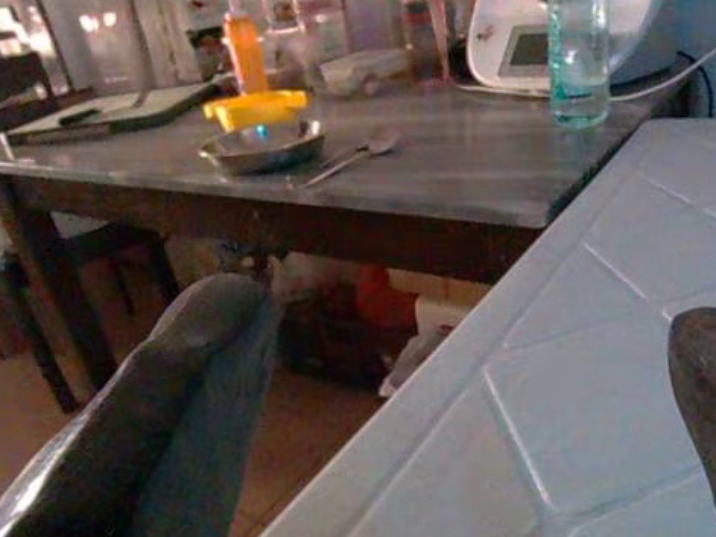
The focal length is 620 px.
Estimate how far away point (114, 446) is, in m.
0.060
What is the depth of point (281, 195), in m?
0.631
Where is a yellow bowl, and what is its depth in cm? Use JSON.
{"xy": [265, 107], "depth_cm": 78.8}
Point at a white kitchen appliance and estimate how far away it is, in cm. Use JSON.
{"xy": [508, 31], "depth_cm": 87.8}
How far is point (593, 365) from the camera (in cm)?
28.8
